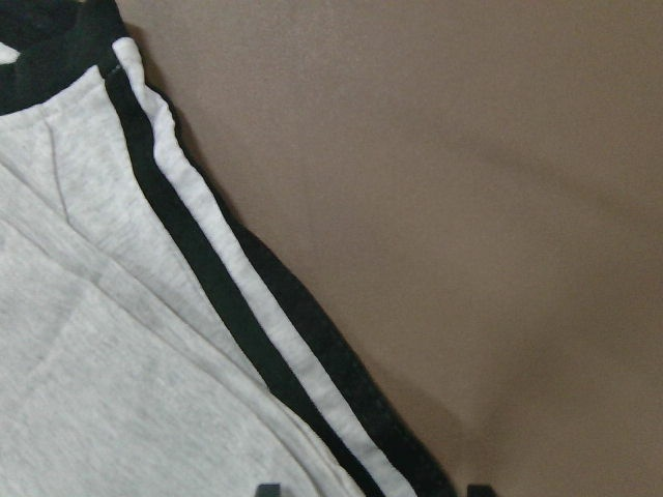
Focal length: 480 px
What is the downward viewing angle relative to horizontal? Approximately 78 degrees
